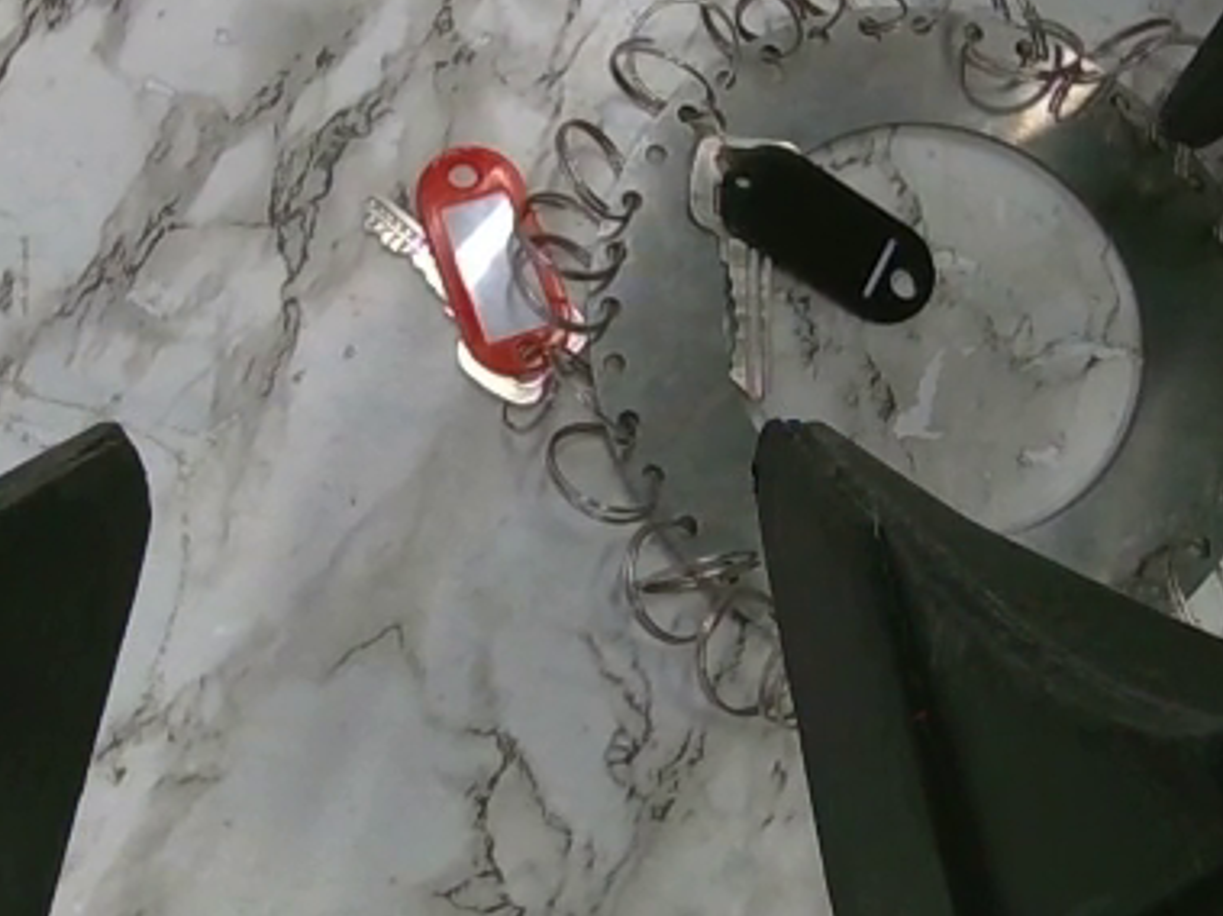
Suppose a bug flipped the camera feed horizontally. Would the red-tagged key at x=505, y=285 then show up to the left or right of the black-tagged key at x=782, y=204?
Right

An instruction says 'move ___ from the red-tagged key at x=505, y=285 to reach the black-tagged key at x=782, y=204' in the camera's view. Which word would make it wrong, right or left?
Left

